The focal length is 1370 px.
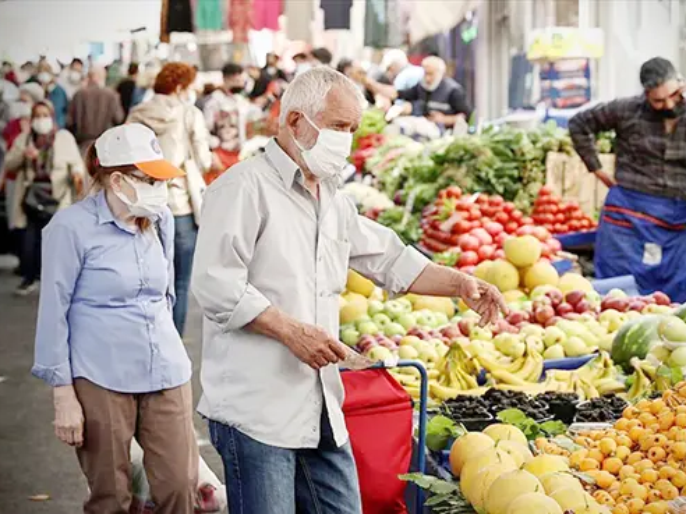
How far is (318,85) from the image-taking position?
394 cm

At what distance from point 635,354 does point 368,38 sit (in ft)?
41.8

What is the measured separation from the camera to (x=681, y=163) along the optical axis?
9117mm

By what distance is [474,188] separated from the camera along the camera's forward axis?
1142 centimetres

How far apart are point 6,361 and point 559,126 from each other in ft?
19.2

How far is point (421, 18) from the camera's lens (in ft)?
51.3

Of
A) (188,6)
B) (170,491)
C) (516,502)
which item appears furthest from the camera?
(188,6)

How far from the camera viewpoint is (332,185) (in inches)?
165

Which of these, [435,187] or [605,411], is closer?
[605,411]

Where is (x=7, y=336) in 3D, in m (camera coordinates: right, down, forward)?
(-3.08, 0.73, 12.65)

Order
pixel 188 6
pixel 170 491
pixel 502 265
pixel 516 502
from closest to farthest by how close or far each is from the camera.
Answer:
pixel 516 502, pixel 170 491, pixel 502 265, pixel 188 6

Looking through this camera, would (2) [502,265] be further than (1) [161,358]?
Yes

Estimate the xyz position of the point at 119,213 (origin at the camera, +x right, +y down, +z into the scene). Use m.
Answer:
(-0.82, -0.16, 5.05)

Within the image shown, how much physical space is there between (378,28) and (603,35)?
411 centimetres

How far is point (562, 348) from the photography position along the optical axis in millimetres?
6939

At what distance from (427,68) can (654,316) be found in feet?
32.0

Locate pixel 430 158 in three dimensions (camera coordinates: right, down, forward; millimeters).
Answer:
(787, -894, 12312)

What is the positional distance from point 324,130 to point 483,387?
2830 millimetres

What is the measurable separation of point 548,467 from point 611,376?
2015mm

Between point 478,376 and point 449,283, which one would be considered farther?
point 478,376

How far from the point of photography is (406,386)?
6420 millimetres

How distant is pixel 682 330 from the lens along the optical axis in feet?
21.4

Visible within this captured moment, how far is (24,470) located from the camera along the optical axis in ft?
26.0
